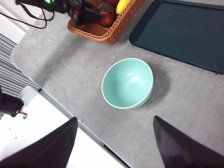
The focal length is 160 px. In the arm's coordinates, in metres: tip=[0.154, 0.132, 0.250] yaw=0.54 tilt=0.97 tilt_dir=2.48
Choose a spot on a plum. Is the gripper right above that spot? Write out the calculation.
Plum: pixel (106, 15)
Going straight down, the gripper lands at: (169, 151)
Gap right in the image ≈ -0.107 m
Gap up in the image ≈ 0.359 m
Image right, in the arm's axes = (cos(yaw), sin(yaw)) = (cos(0.54), sin(0.54)) = (0.858, 0.514)
Image up, in the arm's axes = (-sin(yaw), cos(yaw)) = (-0.514, 0.858)
Move = gap right * image right + gap up * image up = -0.107 * (0.858, 0.514) + 0.359 * (-0.514, 0.858) = (-0.276, 0.253) m
Goal = tip + move = (0.154, 0.132) + (-0.276, 0.253) = (-0.122, 0.385) m
Distance to move = sqrt((-0.276)^2 + 0.253^2) = 0.374 m
Lined up (within 0.02 m)? 0.374 >= 0.02, so no
